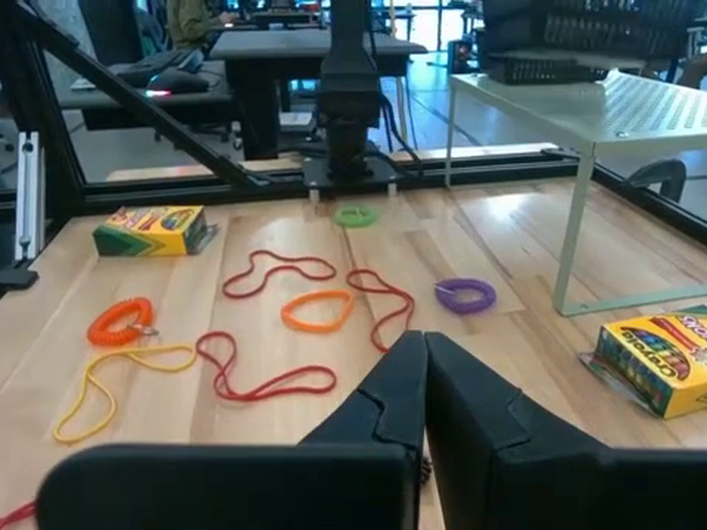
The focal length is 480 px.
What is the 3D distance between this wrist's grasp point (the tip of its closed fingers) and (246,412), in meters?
0.248

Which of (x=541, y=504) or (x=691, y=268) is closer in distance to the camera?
(x=541, y=504)

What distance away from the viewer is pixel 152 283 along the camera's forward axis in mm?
477

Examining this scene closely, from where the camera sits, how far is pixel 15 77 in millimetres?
547

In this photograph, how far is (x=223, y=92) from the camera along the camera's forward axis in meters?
1.036

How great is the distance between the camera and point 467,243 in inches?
20.74

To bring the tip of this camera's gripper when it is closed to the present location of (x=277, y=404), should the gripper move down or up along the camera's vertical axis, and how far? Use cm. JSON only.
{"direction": "down", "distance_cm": 7.6}

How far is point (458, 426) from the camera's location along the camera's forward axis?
7.2cm

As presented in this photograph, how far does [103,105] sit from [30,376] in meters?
0.714

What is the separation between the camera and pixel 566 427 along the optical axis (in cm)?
6.1

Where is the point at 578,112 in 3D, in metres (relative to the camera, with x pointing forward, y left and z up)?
(0.415, -0.202, 0.136)

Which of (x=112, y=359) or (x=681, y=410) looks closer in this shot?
(x=681, y=410)

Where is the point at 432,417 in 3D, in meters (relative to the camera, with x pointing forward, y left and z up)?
(0.088, -0.015, -0.028)

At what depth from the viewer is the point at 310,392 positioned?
0.339 m

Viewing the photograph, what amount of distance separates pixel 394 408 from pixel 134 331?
385mm

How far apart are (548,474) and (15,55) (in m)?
0.670

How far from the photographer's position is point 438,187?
0.681m

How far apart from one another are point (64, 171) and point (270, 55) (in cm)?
52.2

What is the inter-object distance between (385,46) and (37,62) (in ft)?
2.266

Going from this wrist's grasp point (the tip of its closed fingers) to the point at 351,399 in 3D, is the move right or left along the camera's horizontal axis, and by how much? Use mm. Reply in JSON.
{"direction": "left", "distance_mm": 18}

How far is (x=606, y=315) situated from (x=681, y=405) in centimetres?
11.6

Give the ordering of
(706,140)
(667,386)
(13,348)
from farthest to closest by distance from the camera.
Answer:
(13,348)
(706,140)
(667,386)

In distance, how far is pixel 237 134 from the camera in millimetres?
1091

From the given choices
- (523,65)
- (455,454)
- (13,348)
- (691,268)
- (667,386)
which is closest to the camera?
(455,454)

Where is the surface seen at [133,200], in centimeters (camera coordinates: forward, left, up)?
(63.8, 28.3, 8.3)

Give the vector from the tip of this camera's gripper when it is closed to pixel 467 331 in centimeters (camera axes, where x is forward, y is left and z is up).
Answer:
(28.3, -7.7, -3.6)

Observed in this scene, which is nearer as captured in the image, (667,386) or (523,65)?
(667,386)
